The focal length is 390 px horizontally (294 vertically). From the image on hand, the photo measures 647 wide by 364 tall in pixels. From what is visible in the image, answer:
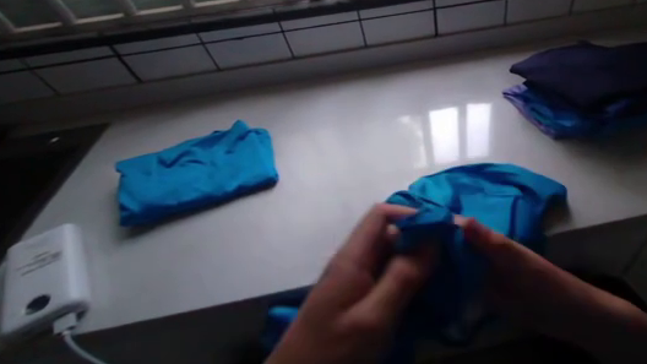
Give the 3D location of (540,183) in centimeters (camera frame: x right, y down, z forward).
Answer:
(25.6, 0.8, 44.1)

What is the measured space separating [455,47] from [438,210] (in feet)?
2.229

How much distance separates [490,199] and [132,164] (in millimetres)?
493

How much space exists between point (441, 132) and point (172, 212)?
716 millimetres

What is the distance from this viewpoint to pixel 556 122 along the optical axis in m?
0.492

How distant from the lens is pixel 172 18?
668 mm

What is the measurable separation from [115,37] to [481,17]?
69.2 centimetres

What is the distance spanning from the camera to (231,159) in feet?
1.988

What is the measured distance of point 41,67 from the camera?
29.55 inches

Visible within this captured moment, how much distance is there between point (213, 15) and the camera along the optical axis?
658mm

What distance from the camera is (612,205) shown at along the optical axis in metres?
0.453

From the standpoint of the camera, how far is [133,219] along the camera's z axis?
1.859 feet

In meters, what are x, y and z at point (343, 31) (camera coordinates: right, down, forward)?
(0.031, -0.379, 0.688)

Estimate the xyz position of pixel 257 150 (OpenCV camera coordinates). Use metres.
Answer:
(-0.099, -0.065, 0.616)

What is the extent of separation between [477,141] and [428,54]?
0.520 metres

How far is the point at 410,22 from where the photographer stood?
667 millimetres

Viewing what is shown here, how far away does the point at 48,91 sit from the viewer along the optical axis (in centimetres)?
78.4
